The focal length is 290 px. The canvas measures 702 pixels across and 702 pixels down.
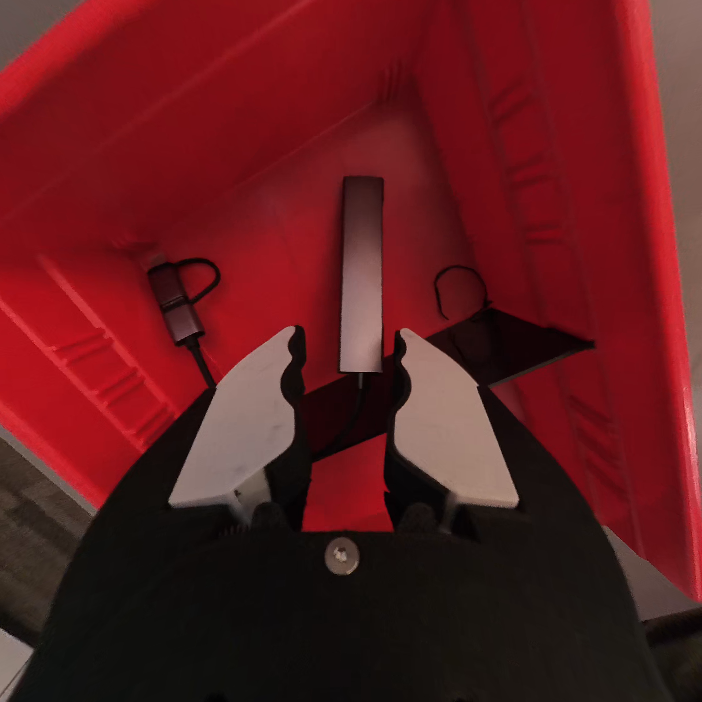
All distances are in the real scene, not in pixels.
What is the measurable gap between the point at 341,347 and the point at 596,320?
3.92 inches

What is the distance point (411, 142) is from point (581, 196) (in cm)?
9.7

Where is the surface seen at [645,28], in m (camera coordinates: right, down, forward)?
(0.062, -0.068, 0.062)

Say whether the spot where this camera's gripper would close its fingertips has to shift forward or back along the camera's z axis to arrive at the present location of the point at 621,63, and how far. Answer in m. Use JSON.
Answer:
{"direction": "back", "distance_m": 0.076}

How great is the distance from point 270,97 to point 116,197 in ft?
0.234

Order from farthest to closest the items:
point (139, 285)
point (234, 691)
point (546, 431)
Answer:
point (546, 431), point (139, 285), point (234, 691)

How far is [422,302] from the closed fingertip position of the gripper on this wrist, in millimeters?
65

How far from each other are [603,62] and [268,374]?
120 millimetres

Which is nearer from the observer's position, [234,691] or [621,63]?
[234,691]

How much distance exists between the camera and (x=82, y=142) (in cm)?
8.6

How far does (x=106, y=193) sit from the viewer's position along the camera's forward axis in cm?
11.1

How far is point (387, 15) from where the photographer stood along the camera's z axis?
98 mm

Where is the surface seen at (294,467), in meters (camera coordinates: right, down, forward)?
(-0.014, 0.028, 0.072)

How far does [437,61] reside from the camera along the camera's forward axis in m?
0.123

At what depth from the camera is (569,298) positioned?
118mm

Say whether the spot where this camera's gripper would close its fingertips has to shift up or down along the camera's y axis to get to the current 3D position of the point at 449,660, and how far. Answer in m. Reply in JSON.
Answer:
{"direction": "down", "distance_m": 0.051}

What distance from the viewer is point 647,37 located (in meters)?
0.063

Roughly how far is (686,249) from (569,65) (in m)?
0.173

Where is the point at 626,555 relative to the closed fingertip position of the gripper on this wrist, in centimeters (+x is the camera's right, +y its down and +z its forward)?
(25.7, 20.0, 13.1)

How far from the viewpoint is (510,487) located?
0.064 m

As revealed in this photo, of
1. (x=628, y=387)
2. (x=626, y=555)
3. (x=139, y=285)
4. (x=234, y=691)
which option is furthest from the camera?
(x=626, y=555)

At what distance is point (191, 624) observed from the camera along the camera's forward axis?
43mm

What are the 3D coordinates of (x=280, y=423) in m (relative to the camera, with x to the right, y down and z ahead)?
(-0.019, 0.020, 0.079)

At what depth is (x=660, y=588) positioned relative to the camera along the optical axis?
0.291m

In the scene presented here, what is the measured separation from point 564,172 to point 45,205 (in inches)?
6.81

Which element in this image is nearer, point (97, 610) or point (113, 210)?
point (97, 610)
